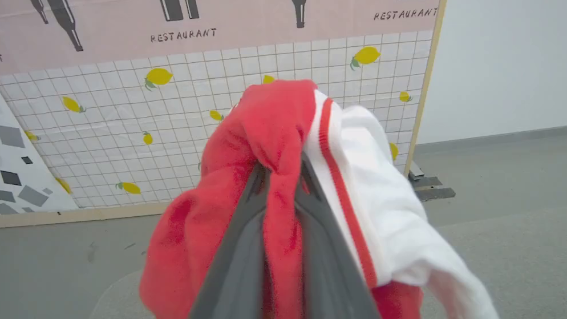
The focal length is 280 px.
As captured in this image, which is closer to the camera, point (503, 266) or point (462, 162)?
point (503, 266)

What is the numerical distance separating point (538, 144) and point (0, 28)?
2008 millimetres

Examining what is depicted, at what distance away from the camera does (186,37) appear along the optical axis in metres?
0.694

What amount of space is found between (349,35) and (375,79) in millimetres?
160

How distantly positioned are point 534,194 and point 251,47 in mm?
1178

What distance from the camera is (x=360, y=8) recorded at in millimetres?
697

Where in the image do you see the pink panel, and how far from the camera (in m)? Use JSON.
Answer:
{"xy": [229, 1], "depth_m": 0.653}

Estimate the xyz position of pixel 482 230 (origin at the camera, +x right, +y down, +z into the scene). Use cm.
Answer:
(37.8, 13.4, 54.3)

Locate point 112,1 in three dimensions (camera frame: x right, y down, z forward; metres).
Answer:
(-0.415, -0.382, 0.620)

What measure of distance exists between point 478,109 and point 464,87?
0.482 feet

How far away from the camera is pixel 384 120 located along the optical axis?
2.978 feet

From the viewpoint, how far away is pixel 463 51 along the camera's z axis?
98.6 cm

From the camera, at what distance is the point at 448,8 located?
0.885 metres

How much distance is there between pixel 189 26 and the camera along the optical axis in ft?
2.225

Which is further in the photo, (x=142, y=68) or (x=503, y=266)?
(x=142, y=68)

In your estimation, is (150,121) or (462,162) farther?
(462,162)

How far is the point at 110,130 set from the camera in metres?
0.840

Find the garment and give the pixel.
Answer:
[198,238]

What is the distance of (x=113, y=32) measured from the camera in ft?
2.184
